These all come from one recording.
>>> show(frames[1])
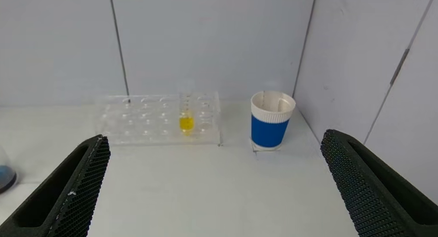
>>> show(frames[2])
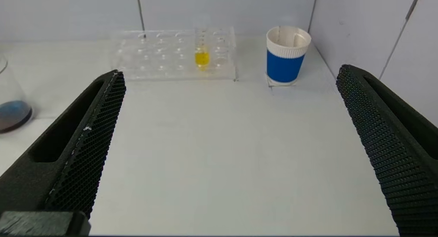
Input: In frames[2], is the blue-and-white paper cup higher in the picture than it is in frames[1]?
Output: Yes
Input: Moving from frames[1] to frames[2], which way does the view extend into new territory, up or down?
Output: Down
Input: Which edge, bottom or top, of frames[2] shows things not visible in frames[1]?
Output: Bottom
